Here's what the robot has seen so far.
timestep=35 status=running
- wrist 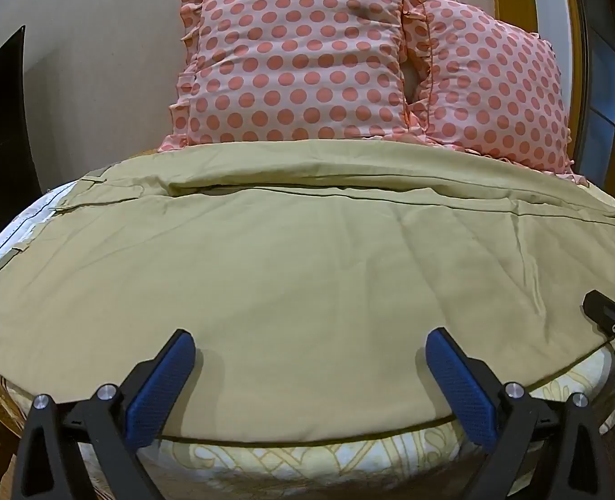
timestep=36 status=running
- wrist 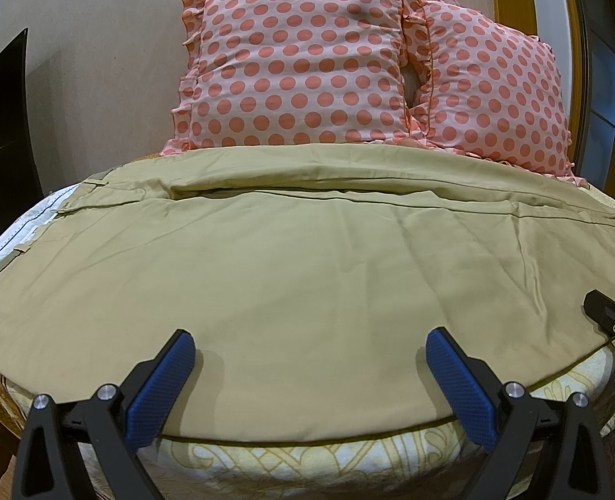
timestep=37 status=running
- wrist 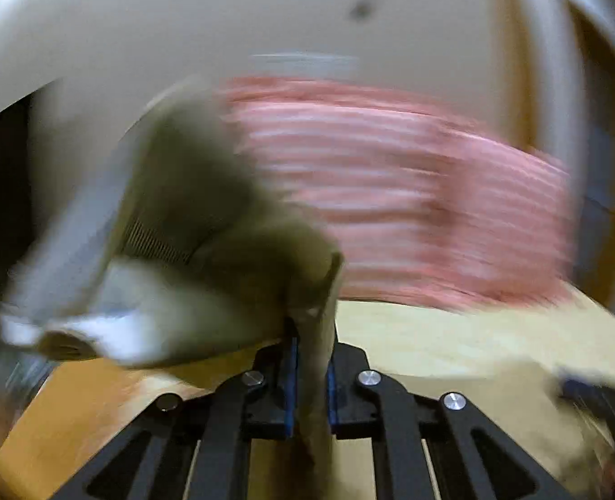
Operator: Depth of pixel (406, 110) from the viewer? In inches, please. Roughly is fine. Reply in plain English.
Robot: Roughly 22 in from the viewpoint.
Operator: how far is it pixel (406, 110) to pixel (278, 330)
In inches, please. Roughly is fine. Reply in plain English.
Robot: My estimate is 25 in.
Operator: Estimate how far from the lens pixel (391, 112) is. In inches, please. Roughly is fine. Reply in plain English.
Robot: About 22 in.
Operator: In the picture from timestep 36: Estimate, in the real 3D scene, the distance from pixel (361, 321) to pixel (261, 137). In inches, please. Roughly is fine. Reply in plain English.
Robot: It comes to 16 in.
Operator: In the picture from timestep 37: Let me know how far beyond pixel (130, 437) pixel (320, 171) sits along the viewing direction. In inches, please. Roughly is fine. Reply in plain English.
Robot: Pixel (320, 171) sits 18 in further back.
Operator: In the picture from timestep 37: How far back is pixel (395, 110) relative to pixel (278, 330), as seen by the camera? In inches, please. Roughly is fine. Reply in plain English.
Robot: I'd say 18 in.
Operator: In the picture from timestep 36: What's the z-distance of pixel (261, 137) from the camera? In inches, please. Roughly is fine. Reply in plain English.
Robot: Looks like 18 in.
